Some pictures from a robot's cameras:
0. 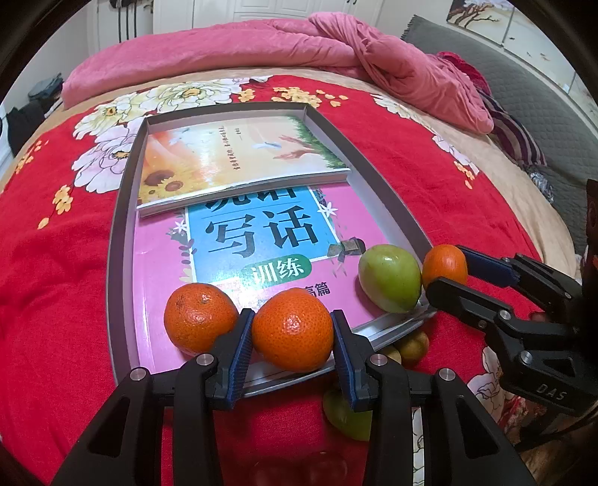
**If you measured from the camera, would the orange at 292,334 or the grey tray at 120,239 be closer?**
the orange

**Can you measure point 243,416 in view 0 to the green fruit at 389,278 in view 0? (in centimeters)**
12.0 cm

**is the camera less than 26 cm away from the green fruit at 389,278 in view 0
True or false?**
True

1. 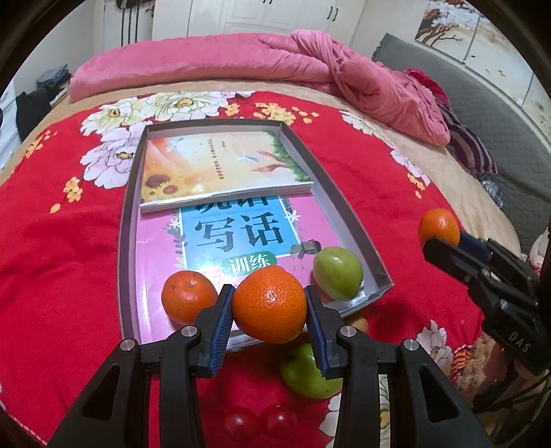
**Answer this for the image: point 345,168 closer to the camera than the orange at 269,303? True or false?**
False

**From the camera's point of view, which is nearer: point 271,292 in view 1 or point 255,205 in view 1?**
Point 271,292 in view 1 sits closer.

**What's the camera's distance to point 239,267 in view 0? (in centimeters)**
Depth: 15.4 cm.

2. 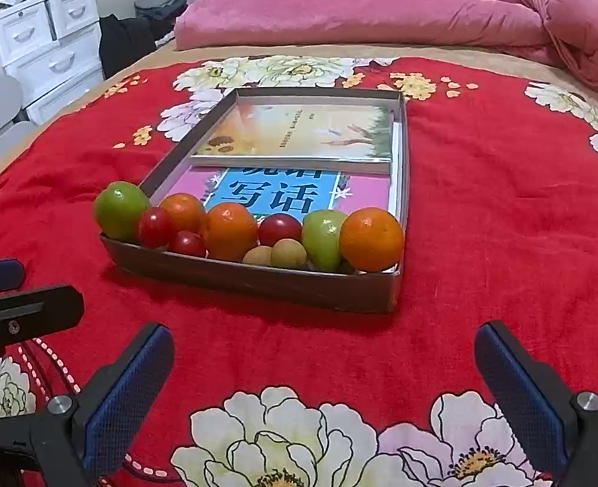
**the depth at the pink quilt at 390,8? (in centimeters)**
65.7 cm from the camera.

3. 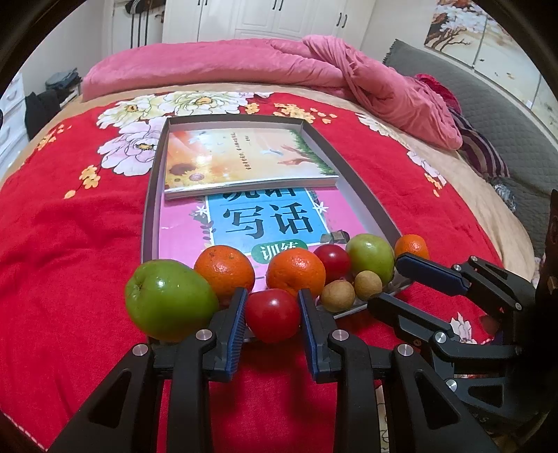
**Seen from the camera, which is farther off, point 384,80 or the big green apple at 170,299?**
Point 384,80 is further.

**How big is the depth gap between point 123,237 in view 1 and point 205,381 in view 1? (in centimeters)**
Just about 2.1 cm.

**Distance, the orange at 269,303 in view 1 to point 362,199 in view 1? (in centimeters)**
Approximately 23.7 cm.

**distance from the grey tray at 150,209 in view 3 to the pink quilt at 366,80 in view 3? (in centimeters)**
Roughly 69.0 cm.

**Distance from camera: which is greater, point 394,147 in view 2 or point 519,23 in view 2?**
Point 519,23 in view 2 is deeper.

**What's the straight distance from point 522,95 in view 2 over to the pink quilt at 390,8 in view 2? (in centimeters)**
41.2 cm

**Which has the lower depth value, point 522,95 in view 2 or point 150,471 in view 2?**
Point 150,471 in view 2 is in front.

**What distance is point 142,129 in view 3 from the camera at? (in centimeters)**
Estimated at 25.7 cm.

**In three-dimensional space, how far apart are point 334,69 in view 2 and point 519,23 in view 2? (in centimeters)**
Best guess: 46.5 cm.

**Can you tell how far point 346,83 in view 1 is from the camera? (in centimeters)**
Roughly 52.7 cm from the viewpoint.

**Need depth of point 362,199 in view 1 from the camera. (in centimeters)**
About 27.6 cm.

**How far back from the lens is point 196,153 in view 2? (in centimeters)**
The depth is 36.7 cm.

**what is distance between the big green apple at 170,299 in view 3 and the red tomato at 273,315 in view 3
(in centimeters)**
Estimated: 4.8 cm.

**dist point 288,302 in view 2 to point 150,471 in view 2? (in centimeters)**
That's roughly 14.0 cm.

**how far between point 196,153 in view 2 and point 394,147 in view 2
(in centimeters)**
approx 20.5 cm

